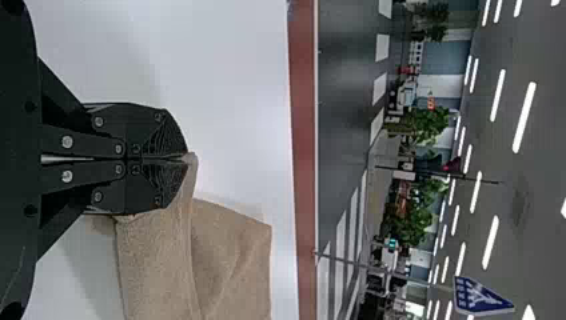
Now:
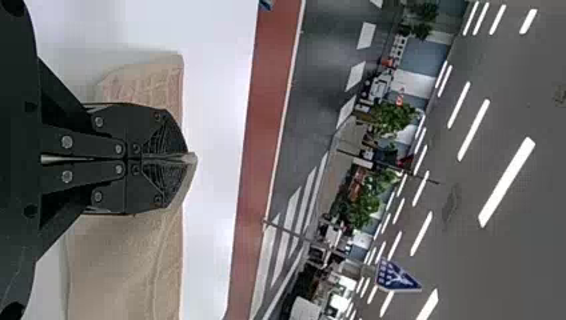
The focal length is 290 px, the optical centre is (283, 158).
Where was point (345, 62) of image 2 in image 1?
[366, 76]
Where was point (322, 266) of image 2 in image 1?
[384, 293]
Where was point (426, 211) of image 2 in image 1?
[489, 216]
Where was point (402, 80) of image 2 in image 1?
[427, 84]
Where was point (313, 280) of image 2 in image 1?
[377, 311]
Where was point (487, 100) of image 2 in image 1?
[533, 83]
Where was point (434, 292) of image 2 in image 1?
[528, 310]
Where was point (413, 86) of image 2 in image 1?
[440, 87]
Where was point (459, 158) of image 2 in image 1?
[515, 149]
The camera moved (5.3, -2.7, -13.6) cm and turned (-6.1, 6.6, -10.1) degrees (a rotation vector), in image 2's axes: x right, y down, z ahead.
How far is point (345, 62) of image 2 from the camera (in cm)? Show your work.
Match in image 1: (366, 76)
Lens distortion: small
Without the rotation = (366, 76) rotated by (6.1, -6.6, 10.1) degrees = (349, 58)
Disparity in x = 349 - 345 = 4 px, too small to triangulate
Depth ~ 546.7 cm
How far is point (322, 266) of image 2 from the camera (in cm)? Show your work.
Match in image 1: (384, 293)
Lens distortion: small
Without the rotation = (384, 293) rotated by (6.1, -6.6, 10.1) degrees = (324, 266)
Disparity in x = 324 - 322 = 2 px, too small to triangulate
Depth ~ 855.1 cm
